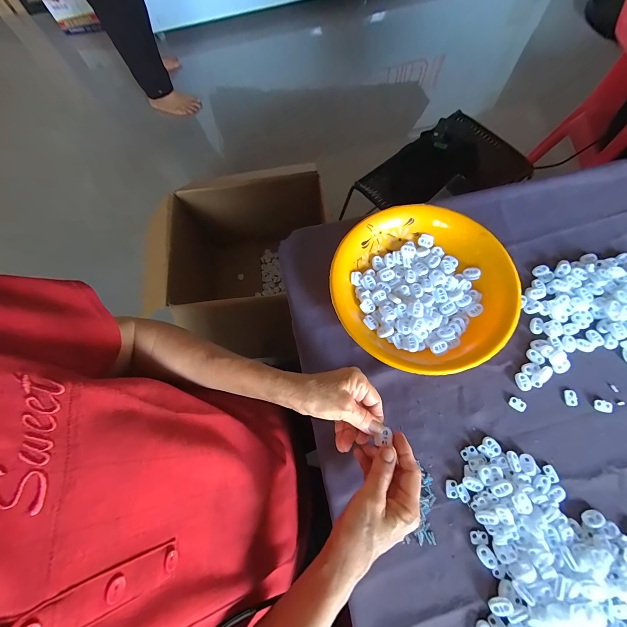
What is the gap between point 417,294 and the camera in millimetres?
415

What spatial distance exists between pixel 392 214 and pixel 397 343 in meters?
0.196

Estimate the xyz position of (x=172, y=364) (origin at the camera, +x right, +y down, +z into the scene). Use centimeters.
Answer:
(-16.2, 5.8, 34.0)

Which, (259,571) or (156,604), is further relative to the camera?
(259,571)

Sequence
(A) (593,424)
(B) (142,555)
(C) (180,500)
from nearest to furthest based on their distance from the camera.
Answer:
(B) (142,555)
(C) (180,500)
(A) (593,424)

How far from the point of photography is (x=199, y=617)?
232 millimetres

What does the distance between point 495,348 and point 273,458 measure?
29.9 cm

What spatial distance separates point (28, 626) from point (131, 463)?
80mm

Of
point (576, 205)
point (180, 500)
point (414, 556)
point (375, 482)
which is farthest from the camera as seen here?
point (576, 205)

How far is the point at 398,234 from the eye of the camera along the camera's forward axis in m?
0.451

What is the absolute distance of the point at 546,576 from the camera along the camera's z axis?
0.988ft

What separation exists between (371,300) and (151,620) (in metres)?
0.363

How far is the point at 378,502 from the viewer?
10.72 inches

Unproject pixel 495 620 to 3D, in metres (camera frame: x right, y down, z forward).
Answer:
(0.187, 0.317, 0.305)

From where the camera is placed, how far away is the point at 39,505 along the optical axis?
0.528 ft

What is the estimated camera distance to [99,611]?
0.172 m

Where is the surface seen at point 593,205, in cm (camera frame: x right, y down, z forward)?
(44.5, -17.2, 47.1)

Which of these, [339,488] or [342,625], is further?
[342,625]

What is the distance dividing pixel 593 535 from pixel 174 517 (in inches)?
16.99

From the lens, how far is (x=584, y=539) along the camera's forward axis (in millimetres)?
322

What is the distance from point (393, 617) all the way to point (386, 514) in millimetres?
144

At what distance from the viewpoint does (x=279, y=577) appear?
0.326 metres
